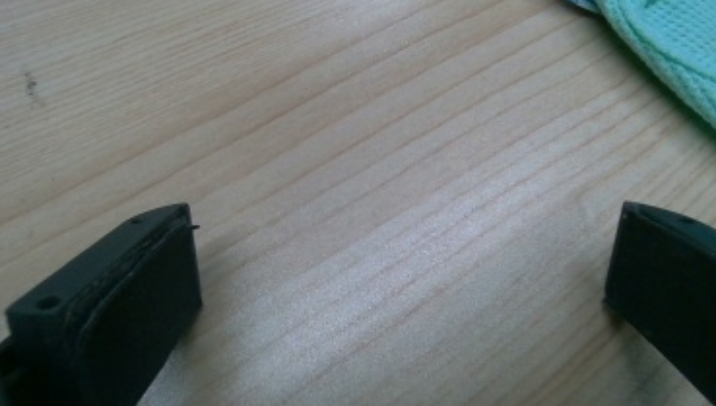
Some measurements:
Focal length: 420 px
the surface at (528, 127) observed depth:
4.5 inches.
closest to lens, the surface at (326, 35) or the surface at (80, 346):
The surface at (80, 346).
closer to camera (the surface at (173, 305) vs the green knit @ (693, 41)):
The surface at (173, 305).
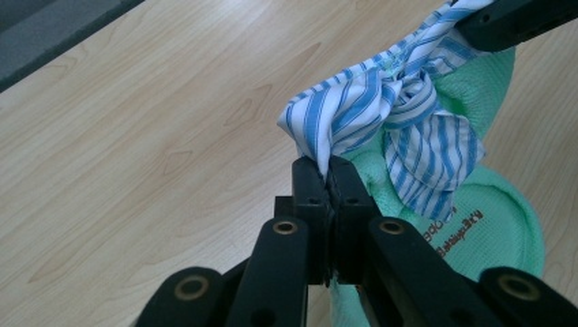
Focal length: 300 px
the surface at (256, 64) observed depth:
11.4 inches.
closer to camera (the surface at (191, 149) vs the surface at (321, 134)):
The surface at (321, 134).
